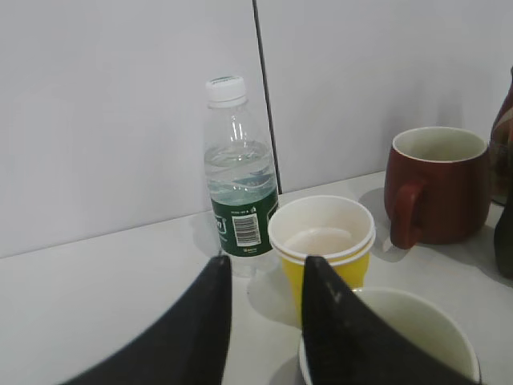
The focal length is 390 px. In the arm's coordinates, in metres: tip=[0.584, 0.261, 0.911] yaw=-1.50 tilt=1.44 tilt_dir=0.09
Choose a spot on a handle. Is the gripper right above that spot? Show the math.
Handle: pixel (405, 234)
Where the gripper would land: below the image
Gap right in the image ≈ 0.106 m
Gap up in the image ≈ 0.177 m
Image right, in the arm's axes = (cos(yaw), sin(yaw)) = (cos(-1.50), sin(-1.50)) = (0.071, -0.997)
Image up, in the arm's axes = (-sin(yaw), cos(yaw)) = (0.997, 0.071)
Move = gap right × image right + gap up × image up = 0.106 × (0.071, -0.997) + 0.177 × (0.997, 0.071) = (0.184, -0.093) m
Goal = tip + move = (0.584, 0.261) + (0.184, -0.093) = (0.768, 0.168) m
Length of the move = √(0.184² + (-0.093)²) = 0.206 m
Lined up (within 0.02 m)? 0.206 ≥ 0.02, so no
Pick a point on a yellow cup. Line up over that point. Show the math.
Yellow cup: pixel (330, 226)
Where the gripper would land: below the image
Gap right in the image ≈ 0.044 m
Gap up in the image ≈ 0.161 m
Image right, in the arm's axes = (cos(yaw), sin(yaw)) = (cos(-1.50), sin(-1.50)) = (0.071, -0.997)
Image up, in the arm's axes = (-sin(yaw), cos(yaw)) = (0.997, 0.071)
Move = gap right × image right + gap up × image up = 0.044 × (0.071, -0.997) + 0.161 × (0.997, 0.071) = (0.164, -0.032) m
Goal = tip + move = (0.584, 0.261) + (0.164, -0.032) = (0.748, 0.229) m
Length of the move = √(0.164² + (-0.032)²) = 0.167 m
Lined up to begin with (within 0.02 m)? 0.167 ≥ 0.02, so no
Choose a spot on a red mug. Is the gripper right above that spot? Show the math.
Red mug: pixel (437, 182)
Where the gripper would land: below the image
Gap right in the image ≈ 0.135 m
Gap up in the image ≈ 0.197 m
Image right, in the arm's axes = (cos(yaw), sin(yaw)) = (cos(-1.50), sin(-1.50)) = (0.071, -0.997)
Image up, in the arm's axes = (-sin(yaw), cos(yaw)) = (0.997, 0.071)
Move = gap right × image right + gap up × image up = 0.135 × (0.071, -0.997) + 0.197 × (0.997, 0.071) = (0.206, -0.121) m
Goal = tip + move = (0.584, 0.261) + (0.206, -0.121) = (0.790, 0.140) m
Length of the move = √(0.206² + (-0.121)²) = 0.239 m
Lined up (within 0.02 m)? 0.239 ≥ 0.02, so no
